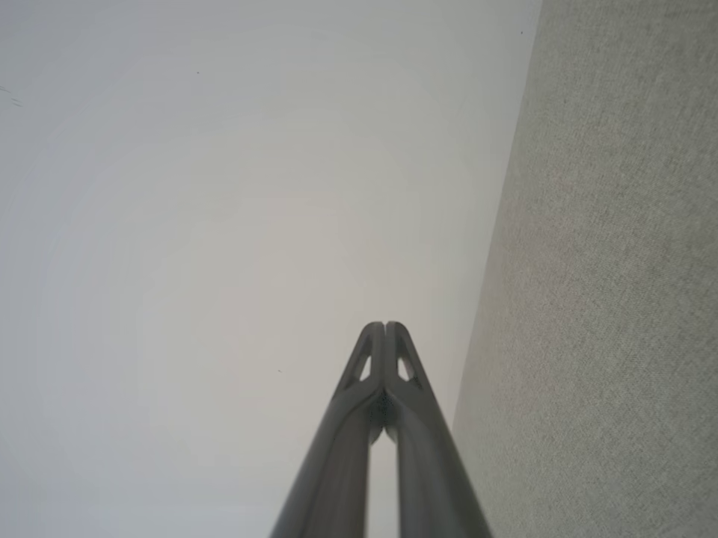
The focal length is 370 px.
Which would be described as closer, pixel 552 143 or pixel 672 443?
pixel 672 443

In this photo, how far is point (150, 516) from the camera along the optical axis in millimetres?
738

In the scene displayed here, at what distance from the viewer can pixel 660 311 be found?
147mm

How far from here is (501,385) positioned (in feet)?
1.061

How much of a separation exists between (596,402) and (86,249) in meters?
0.609

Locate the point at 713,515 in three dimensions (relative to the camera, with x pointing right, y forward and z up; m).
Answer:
(0.131, 0.122, -0.091)

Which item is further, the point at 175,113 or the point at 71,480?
the point at 71,480

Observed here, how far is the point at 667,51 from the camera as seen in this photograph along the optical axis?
0.142 meters

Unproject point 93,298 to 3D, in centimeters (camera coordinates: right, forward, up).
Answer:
(-38.6, 55.2, -4.3)

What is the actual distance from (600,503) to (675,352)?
0.101 m

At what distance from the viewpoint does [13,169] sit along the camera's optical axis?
18.51 inches

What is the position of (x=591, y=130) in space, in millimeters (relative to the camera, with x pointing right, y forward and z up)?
(130, 198, 78)

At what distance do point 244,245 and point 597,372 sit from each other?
0.458 metres

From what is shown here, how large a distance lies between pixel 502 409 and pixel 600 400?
15.0 cm

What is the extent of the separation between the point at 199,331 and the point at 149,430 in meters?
0.227

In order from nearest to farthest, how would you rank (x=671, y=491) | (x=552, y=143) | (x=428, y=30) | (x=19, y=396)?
(x=671, y=491) < (x=552, y=143) < (x=428, y=30) < (x=19, y=396)

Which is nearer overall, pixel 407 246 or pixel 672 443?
pixel 672 443

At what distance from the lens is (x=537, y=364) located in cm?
25.4

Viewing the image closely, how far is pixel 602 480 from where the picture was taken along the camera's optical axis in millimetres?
183

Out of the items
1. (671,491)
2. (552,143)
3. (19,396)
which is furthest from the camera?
(19,396)

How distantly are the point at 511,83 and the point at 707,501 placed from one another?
0.473m

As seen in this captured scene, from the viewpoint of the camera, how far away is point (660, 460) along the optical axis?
147mm

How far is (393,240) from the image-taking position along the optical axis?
53.7 centimetres
